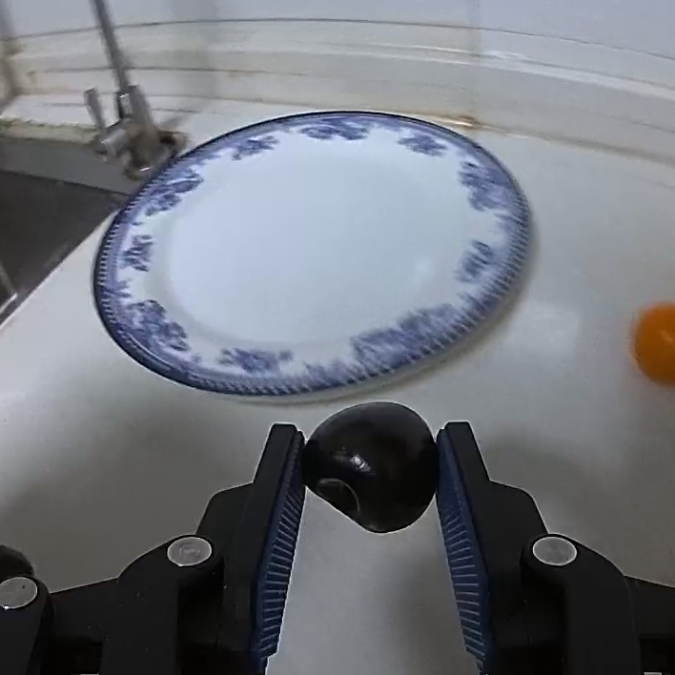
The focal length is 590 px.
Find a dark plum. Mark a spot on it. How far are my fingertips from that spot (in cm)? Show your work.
Where the fingertips would meet: at (374, 443), depth ≈ 12.9 cm
Dark plum: at (373, 476), depth ≈ 11.0 cm
Forward = object depth - fingertip depth = 11.0 - 12.9 = -1.9 cm
Right of the fingertips ≈ 0.0 cm
Down from the fingertips ≈ 0.1 cm
Straight-line distance = √(forward² + right² + down²) = √((-1.9)² + 0.0² + 0.1²) = 1.9 cm
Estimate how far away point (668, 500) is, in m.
0.176
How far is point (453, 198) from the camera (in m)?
0.299
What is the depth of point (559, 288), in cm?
25.7
